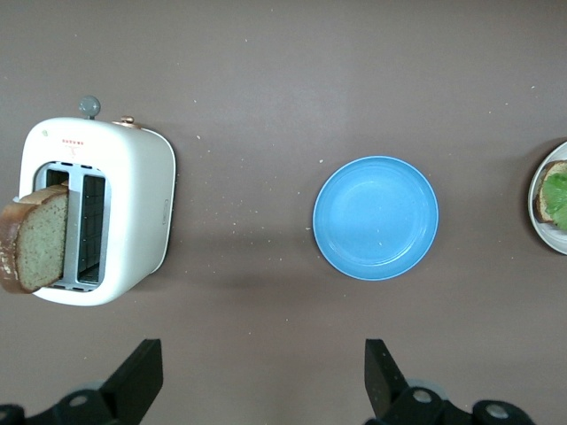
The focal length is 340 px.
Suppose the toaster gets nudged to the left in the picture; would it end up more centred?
No
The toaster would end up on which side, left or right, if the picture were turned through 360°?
Left
